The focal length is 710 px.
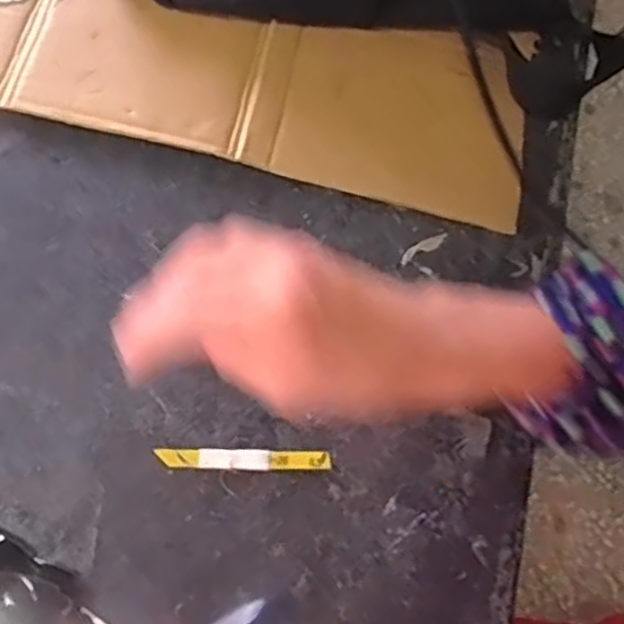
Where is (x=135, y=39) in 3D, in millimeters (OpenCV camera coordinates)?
(-119, -183, 455)

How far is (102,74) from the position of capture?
44.5cm

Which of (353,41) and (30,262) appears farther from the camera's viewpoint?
(353,41)

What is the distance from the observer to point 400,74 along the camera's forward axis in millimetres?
487

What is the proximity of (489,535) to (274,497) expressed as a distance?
4.85 inches

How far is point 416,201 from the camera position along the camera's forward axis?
18.87 inches

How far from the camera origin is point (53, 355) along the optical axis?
1.317ft

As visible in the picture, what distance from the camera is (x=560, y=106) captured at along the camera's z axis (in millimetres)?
514

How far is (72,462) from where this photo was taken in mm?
388

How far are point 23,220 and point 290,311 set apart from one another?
22.5cm

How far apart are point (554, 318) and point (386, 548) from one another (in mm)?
158

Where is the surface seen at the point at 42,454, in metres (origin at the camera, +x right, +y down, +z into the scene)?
(-0.151, 0.080, 0.387)

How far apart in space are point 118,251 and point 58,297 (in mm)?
45

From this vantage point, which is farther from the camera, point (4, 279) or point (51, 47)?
point (51, 47)

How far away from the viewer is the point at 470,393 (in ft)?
1.06

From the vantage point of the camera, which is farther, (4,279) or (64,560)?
(4,279)

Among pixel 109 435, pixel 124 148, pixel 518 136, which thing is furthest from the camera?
pixel 518 136

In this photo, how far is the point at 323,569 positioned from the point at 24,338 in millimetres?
212

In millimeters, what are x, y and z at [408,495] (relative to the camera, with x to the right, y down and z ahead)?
(52, 102, 417)

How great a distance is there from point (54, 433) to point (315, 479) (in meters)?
0.15

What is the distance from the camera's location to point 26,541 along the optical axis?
1.216ft

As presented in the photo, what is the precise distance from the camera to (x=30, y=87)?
0.44 metres

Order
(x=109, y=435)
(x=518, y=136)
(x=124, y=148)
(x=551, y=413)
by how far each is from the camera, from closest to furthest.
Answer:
(x=551, y=413) < (x=109, y=435) < (x=124, y=148) < (x=518, y=136)
